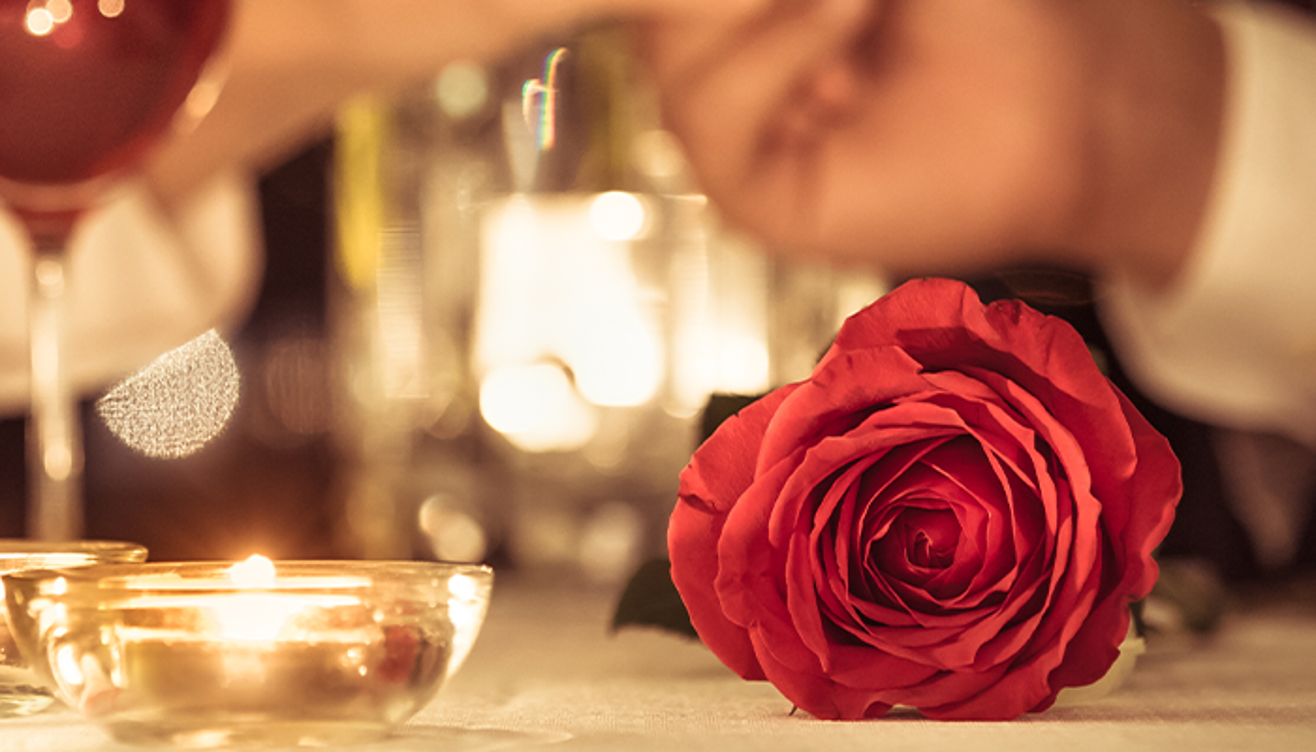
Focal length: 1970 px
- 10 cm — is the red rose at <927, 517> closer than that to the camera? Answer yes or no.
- No
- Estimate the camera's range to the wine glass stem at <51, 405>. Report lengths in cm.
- 45 cm
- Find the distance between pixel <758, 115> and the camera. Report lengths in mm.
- 671 mm
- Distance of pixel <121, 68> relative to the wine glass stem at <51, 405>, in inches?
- 3 in
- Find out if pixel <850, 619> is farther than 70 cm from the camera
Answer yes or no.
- No
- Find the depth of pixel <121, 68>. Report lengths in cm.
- 42 cm
